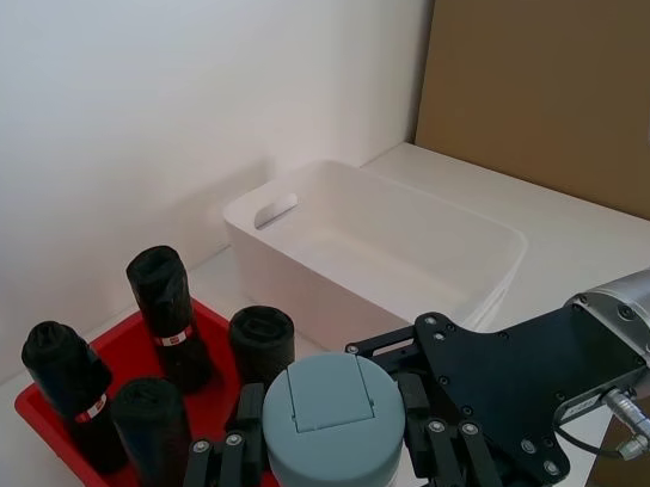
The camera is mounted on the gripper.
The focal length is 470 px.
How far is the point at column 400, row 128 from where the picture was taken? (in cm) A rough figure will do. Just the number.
94
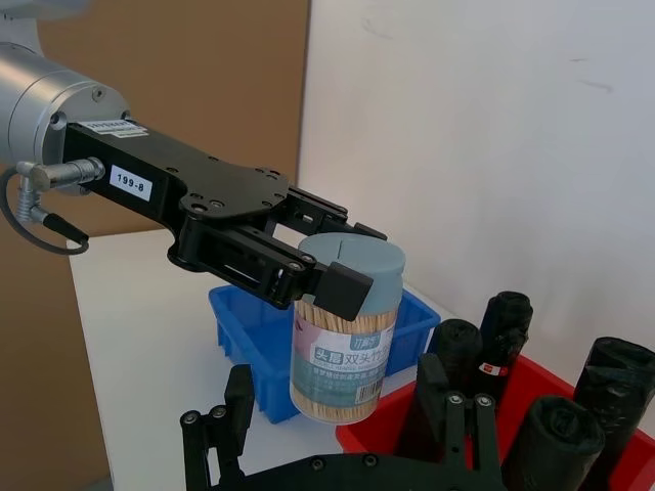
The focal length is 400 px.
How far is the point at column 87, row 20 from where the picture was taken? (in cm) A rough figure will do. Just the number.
62
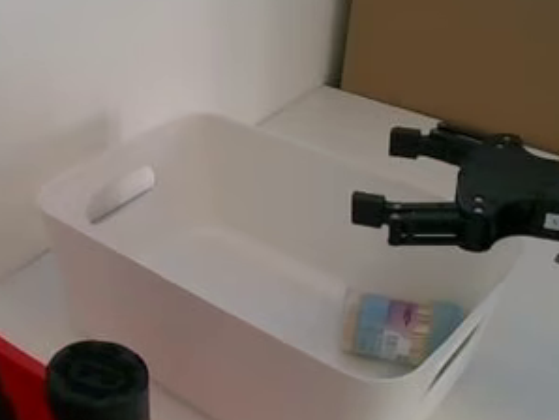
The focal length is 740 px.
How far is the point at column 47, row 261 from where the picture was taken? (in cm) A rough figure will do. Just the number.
64
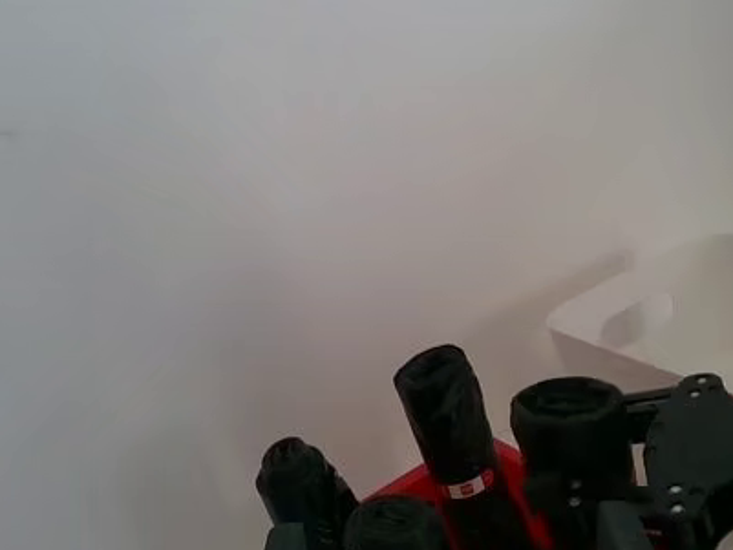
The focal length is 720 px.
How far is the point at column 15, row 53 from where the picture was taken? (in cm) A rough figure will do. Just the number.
44
